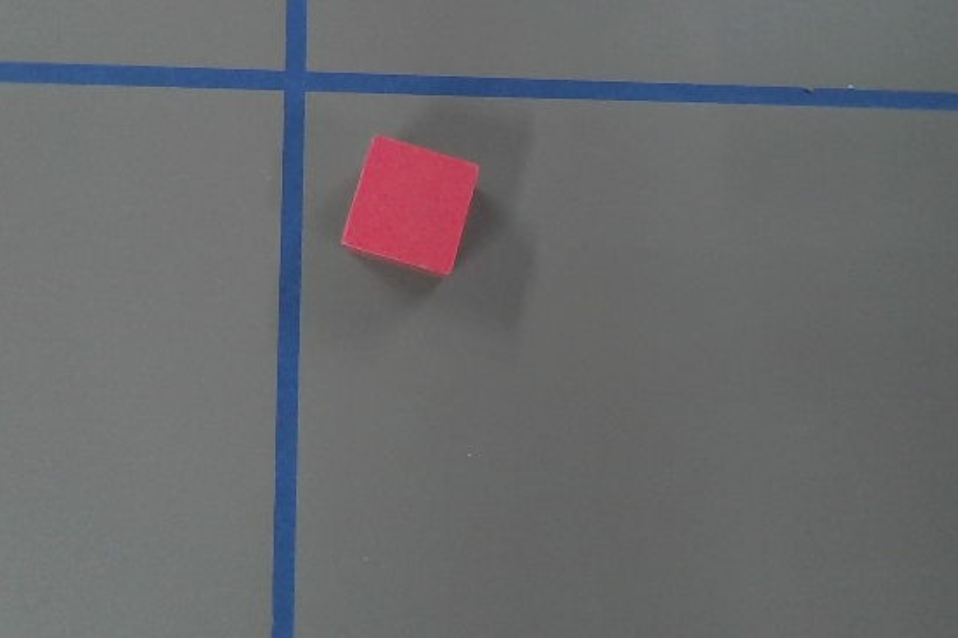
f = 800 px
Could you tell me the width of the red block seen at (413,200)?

49 mm.

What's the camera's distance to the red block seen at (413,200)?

351 mm.

